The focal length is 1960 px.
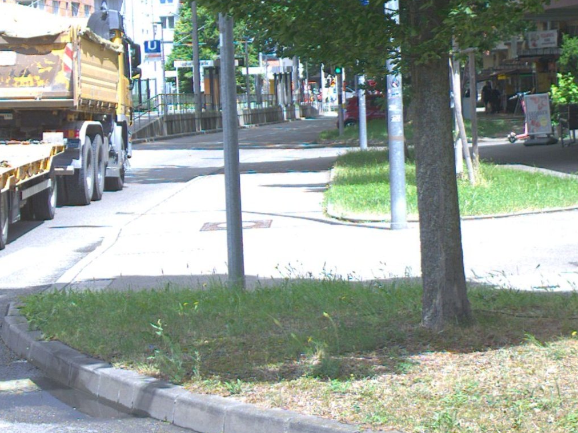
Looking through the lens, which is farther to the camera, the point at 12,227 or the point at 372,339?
the point at 12,227

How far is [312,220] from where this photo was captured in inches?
886

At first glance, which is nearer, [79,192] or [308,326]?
[308,326]

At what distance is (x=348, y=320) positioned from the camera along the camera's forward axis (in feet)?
40.7

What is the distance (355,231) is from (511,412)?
40.2 ft

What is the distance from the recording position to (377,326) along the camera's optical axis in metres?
11.5

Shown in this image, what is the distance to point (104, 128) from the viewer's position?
31525 mm

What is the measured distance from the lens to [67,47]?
28.5 metres

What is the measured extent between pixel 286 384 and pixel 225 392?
350 mm

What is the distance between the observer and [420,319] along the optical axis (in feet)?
40.0

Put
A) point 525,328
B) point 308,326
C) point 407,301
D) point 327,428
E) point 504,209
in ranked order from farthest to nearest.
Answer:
1. point 504,209
2. point 407,301
3. point 308,326
4. point 525,328
5. point 327,428

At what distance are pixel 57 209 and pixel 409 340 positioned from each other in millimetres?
15694

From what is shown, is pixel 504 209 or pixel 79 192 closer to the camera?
pixel 504 209

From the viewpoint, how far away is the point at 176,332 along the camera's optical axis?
12.0m

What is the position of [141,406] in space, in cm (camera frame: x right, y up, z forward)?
(-77, -99, 1027)

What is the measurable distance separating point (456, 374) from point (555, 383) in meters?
0.65

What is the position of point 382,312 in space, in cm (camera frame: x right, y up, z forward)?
(61, -63, 1288)

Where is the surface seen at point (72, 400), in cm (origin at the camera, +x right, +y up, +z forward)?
(-123, -104, 1115)

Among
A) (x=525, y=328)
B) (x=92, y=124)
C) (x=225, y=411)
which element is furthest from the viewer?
(x=92, y=124)

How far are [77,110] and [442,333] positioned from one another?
18.6 metres

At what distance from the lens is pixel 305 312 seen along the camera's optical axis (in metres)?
13.2

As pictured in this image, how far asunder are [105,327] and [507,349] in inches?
120

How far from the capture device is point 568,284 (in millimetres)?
15562
